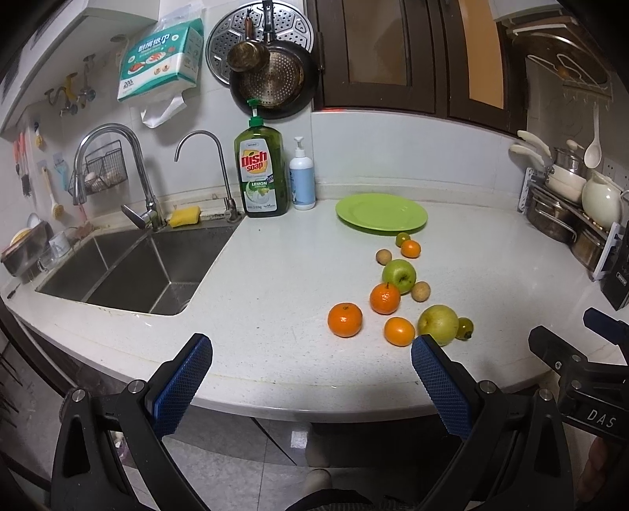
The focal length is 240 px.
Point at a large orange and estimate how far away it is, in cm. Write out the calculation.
Location: (344, 318)
Edges: (327, 319), (362, 319)
Size in pixels = 362 - 327 = 35 px
Physical size ≈ 4.1 cm
Depth = focal length · physical size / size in pixels = 240 · 4.1 / 35 = 28.1 cm
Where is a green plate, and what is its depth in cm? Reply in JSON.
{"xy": [376, 212], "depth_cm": 56.9}
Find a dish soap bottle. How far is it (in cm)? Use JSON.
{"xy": [258, 147], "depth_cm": 48.5}
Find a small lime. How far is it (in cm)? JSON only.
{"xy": [466, 327], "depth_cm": 24.6}
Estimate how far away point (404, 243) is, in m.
0.407
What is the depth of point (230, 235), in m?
0.627
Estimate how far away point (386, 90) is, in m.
0.533
